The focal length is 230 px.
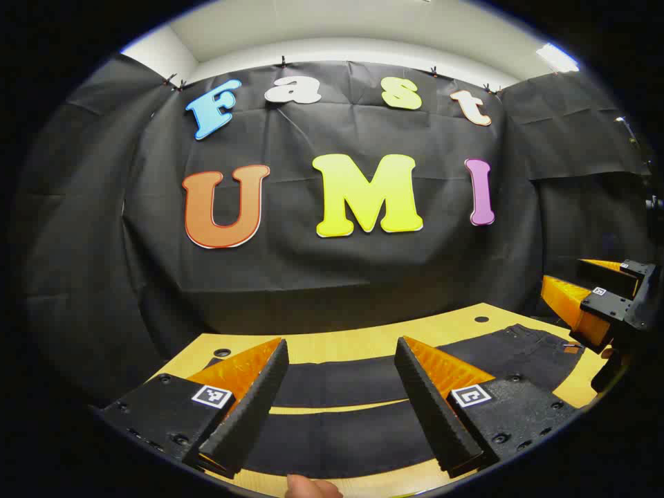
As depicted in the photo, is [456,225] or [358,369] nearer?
[358,369]

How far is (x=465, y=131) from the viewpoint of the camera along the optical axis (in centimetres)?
66.3

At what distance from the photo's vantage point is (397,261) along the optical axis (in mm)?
662

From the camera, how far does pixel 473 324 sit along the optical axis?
57.2 cm

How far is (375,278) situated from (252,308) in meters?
0.399

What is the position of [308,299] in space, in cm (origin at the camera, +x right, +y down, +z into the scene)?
(-7.1, 17.1, 64.9)

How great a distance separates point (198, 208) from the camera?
61.5cm

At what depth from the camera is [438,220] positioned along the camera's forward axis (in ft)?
2.177

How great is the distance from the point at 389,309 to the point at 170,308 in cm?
77.2

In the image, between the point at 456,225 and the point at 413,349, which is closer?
the point at 413,349

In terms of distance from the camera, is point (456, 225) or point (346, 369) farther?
point (456, 225)

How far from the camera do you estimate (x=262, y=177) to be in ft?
2.130

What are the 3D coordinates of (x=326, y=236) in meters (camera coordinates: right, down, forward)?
(-0.018, -0.041, 0.653)

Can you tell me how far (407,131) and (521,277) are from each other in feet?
2.806

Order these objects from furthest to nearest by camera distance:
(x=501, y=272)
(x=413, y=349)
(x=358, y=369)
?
1. (x=501, y=272)
2. (x=358, y=369)
3. (x=413, y=349)

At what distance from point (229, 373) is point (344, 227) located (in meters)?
0.597

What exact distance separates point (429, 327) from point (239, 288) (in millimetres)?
614

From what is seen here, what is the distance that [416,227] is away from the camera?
669 mm

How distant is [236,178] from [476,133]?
0.951 m

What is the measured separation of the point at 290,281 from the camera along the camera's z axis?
25.19 inches

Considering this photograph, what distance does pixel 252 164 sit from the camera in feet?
2.128

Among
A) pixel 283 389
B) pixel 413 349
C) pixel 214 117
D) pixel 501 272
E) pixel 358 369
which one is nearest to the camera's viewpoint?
pixel 413 349

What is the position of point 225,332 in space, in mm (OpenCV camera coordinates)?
(-373, 323, 653)
